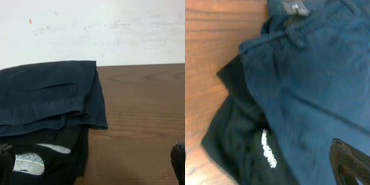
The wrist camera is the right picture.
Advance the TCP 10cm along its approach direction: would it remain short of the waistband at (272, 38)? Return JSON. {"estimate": true}
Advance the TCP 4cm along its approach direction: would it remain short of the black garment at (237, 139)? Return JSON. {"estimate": true}
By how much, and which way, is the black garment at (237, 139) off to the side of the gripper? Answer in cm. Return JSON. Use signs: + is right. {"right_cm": -2.5}
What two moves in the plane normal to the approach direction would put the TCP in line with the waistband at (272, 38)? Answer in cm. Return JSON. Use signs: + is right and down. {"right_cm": 2.0, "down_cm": -4.5}
